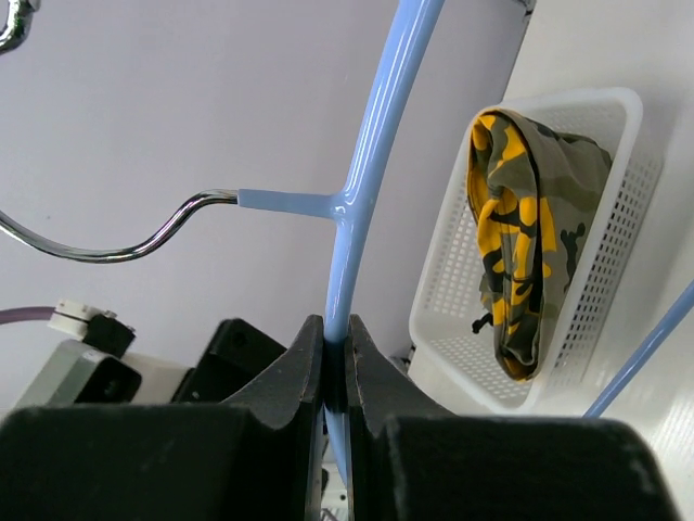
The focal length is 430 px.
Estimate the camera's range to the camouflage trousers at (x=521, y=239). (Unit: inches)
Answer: ~13.9 in
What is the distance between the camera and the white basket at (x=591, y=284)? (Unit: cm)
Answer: ~40.8 cm
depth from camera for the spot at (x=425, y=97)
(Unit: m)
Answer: ~0.742 m
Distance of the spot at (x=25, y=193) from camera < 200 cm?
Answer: yes
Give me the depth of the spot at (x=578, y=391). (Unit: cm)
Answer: ~47.2 cm
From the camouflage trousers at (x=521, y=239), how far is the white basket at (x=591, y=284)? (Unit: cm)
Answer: ~11.4 cm
